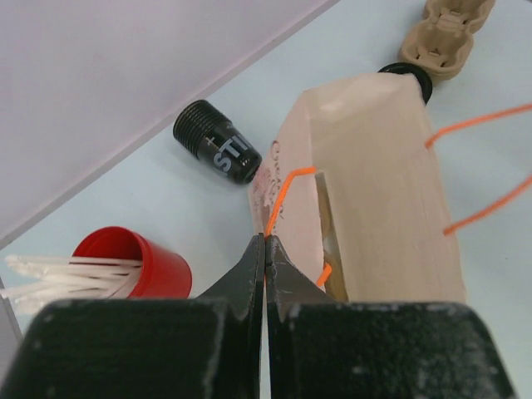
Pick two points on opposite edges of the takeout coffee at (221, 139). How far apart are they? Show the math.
True size ≈ 8.0 cm
Opposite edges: (202, 162), (233, 126)
Size in the image = √((233 − 202)² + (162 − 126)²) = 48 px
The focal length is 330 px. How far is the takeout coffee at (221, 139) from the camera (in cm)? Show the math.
Distance from the camera = focal length × true size ÷ size in the image = 330 × 8.0 ÷ 48 = 55.0 cm
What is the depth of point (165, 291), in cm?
44.3
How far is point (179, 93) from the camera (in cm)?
65.1
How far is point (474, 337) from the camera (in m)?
0.03
